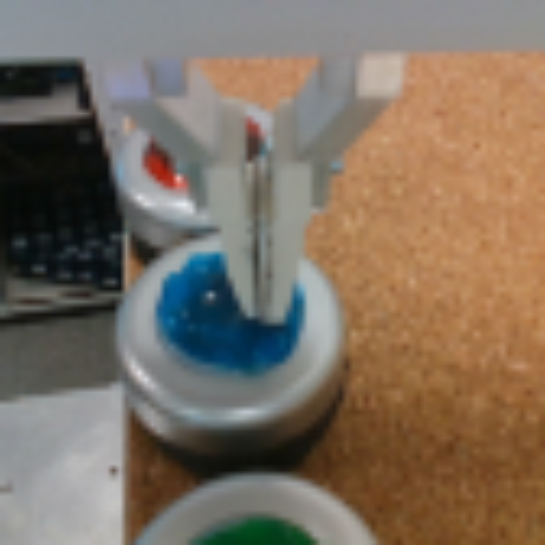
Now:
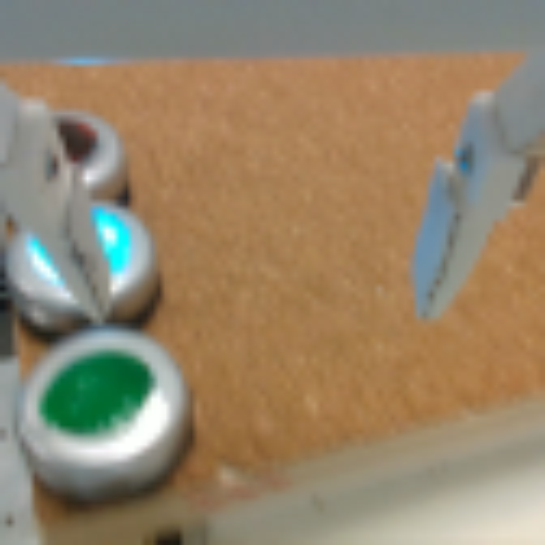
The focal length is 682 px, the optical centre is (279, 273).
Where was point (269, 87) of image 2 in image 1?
[498, 77]
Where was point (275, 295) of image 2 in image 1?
[530, 405]
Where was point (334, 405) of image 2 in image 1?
out of view
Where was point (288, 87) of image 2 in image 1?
[527, 77]
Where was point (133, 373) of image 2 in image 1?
out of view
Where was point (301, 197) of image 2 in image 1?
out of view
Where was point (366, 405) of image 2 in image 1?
out of view
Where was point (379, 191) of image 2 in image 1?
out of view
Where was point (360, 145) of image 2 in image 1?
out of view
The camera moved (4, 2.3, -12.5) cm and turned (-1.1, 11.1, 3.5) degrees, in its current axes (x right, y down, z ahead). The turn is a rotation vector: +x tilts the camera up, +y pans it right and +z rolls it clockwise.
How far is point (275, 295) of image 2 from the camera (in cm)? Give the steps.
Match in image 1: (530, 405)
Lens distortion: small
Corrected for the turn = (530, 405) rotated by (1.1, -11.1, -3.5) degrees = (394, 374)
Disparity in x = 394 - 275 = 119 px
Pixels from centre = 394 - 279 = 115 px
Depth = (focal length * move right - pixels from centre * move ahead) / disparity = (682 * 4 - 115 * (-12.5)) / 119 = (2728 - (-1437.5)) / 119 = 4165.5 / 119 = 35.0 cm
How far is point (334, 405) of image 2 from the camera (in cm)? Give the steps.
Match in image 1: out of view, so can't triangulate
Depth by eye: about 31.7 cm
